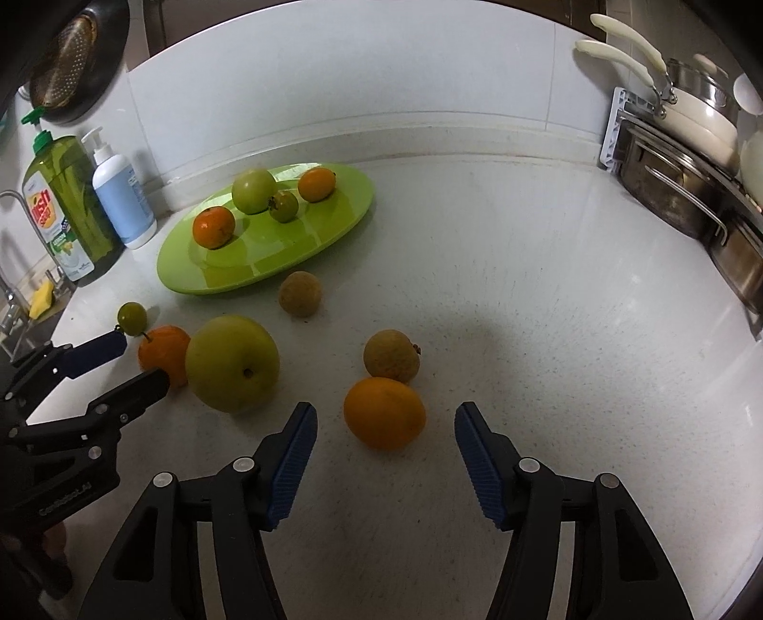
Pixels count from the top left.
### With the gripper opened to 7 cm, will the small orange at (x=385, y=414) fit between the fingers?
yes

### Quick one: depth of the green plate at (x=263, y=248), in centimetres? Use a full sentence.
In camera coordinates, the green plate at (x=263, y=248) has a depth of 22.8 cm.

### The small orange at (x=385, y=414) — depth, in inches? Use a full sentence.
The small orange at (x=385, y=414) sits 4.5 in from the camera.

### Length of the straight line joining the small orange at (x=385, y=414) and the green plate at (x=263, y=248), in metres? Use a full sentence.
The Euclidean distance from the small orange at (x=385, y=414) to the green plate at (x=263, y=248) measures 0.185 m.

